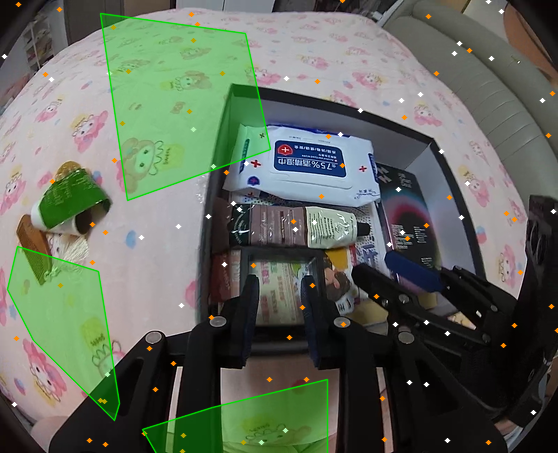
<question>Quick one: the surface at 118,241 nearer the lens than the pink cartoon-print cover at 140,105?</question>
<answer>Yes</answer>
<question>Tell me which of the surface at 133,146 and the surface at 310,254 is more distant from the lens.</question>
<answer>The surface at 133,146</answer>
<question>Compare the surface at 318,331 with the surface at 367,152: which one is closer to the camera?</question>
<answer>The surface at 318,331</answer>
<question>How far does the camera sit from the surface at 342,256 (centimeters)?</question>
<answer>20.3 cm</answer>
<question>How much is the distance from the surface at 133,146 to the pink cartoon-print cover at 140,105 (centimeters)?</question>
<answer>10.1 cm</answer>
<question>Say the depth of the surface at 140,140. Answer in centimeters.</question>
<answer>23.6 cm</answer>
